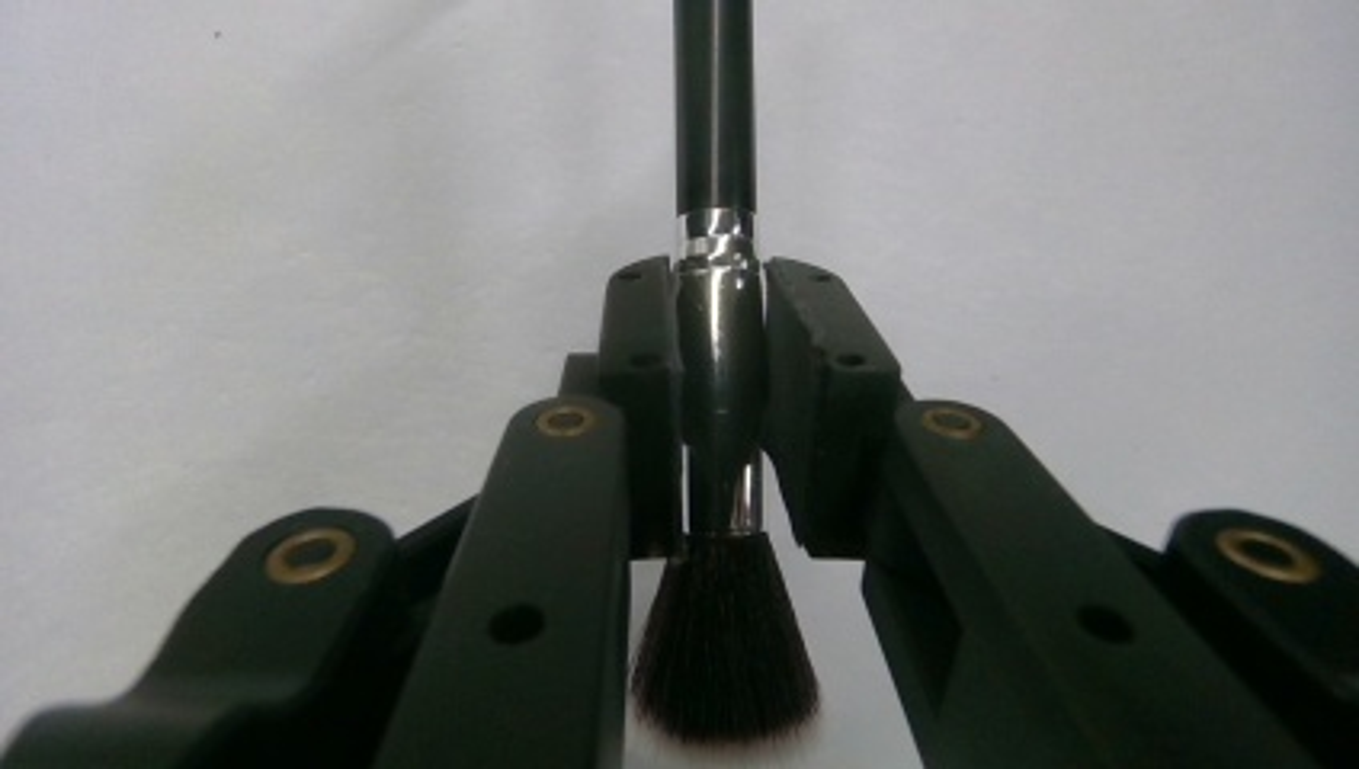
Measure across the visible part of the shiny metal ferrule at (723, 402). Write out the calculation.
Actual size ~ 4.5 cm
Opposite edges: (716, 209), (729, 532)
Size in the image = sqrt((729 - 716)**2 + (532 - 209)**2) = 323 px
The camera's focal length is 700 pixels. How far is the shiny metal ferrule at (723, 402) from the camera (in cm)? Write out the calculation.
Depth = focal length * actual size / size in the image = 700 * 4.5 / 323 = 9.8 cm
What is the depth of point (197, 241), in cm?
15.7
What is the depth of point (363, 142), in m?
0.167
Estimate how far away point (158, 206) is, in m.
0.157
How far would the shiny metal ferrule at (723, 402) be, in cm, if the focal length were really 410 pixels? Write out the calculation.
Depth = focal length * actual size / size in the image = 410 * 4.5 / 323 = 5.7 cm
